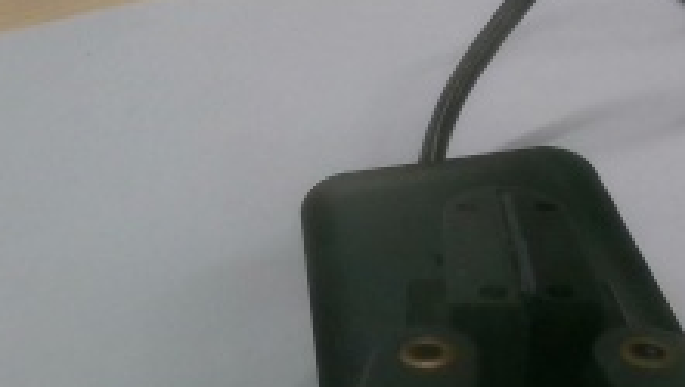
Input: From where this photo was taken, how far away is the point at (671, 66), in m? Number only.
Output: 0.243
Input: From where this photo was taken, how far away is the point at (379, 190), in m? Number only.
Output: 0.131
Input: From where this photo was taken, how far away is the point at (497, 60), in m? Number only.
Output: 0.254
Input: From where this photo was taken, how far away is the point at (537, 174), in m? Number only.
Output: 0.127
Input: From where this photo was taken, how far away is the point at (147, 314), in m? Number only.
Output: 0.192
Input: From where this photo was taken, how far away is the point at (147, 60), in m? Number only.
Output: 0.274
